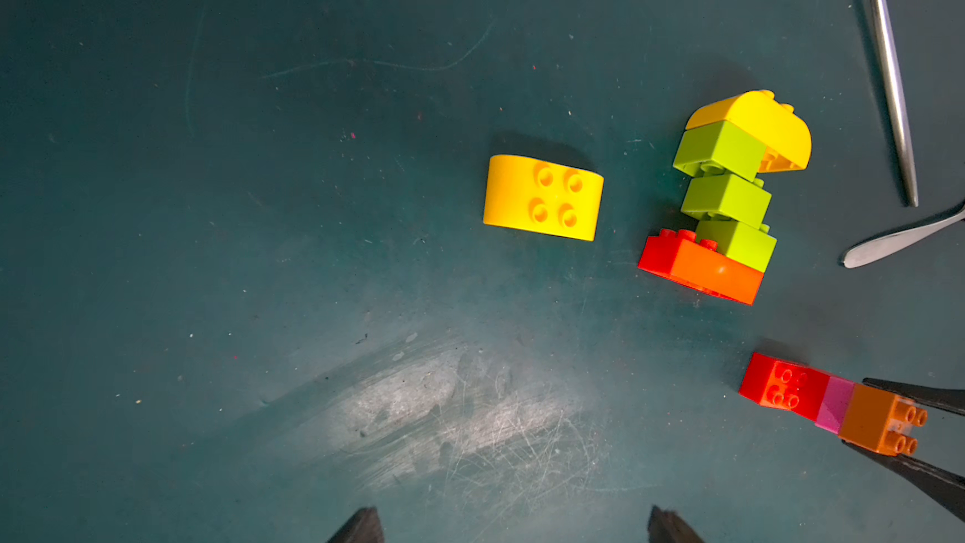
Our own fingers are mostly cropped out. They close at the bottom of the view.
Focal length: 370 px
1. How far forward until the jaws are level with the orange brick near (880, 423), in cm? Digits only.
10.2
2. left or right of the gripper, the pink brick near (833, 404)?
right
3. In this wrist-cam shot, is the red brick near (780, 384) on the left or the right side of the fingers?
right
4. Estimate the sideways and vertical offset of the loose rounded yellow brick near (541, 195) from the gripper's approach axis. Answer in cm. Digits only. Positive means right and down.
1.2, -5.7
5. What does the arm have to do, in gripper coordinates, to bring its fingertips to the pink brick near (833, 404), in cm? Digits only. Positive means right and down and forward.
20.5, 6.6, 13.1
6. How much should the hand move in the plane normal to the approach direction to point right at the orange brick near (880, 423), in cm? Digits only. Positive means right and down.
20.6, 5.6
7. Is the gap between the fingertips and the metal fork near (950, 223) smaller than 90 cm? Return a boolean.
true
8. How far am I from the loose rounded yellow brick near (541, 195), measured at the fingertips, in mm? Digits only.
141
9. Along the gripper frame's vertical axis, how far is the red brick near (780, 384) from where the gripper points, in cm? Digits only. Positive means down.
7.0
